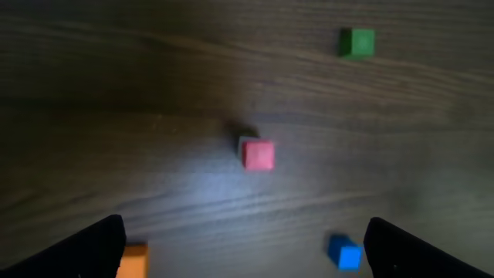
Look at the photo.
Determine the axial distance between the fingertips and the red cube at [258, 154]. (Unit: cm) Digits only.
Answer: 14.1
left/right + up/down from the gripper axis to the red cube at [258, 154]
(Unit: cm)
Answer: right by 0.8; down by 4.7
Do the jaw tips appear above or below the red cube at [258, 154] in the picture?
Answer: below
